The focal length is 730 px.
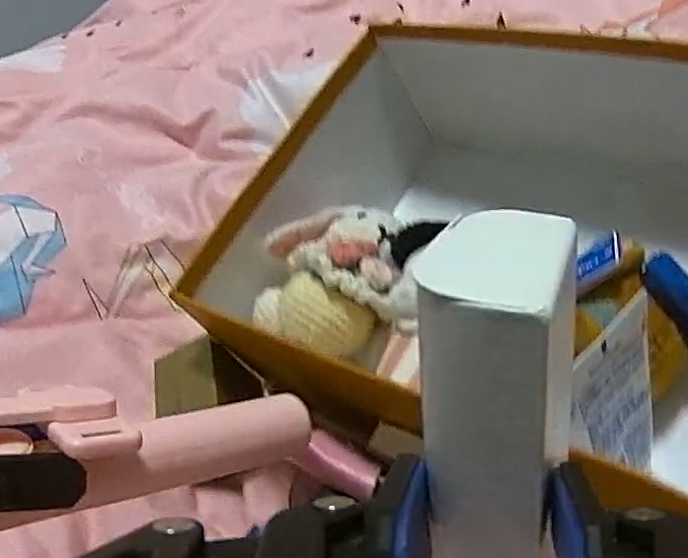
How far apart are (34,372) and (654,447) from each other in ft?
1.198

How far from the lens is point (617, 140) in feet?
1.342

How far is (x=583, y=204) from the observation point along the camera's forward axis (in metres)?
0.436

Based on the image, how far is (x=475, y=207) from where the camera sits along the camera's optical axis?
18.87 inches

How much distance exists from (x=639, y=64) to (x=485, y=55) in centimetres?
9.9

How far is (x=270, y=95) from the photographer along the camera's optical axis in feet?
1.987

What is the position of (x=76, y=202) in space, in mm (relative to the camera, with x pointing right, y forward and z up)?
(-202, 527, 57)

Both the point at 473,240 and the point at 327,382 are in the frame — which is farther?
the point at 327,382

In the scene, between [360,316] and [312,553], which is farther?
[360,316]

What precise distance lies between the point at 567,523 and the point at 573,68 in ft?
1.079

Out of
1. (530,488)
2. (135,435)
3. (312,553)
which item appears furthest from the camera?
(135,435)

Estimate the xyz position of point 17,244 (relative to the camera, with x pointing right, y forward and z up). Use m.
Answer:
(-0.234, 0.488, 0.025)

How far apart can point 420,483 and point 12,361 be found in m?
0.395

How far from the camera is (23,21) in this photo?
1.492 metres

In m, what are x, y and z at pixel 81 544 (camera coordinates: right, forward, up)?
(-0.151, 0.375, -0.143)

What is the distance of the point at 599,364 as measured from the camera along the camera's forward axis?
26.0cm

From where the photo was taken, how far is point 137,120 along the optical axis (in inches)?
24.05

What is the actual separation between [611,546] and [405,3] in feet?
2.269

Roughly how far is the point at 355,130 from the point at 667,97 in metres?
0.197

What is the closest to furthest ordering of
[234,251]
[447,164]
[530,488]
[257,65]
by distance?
[530,488] < [234,251] < [447,164] < [257,65]

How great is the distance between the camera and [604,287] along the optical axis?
31.8 cm

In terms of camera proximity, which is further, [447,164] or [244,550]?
[447,164]

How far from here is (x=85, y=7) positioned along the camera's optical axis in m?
1.616
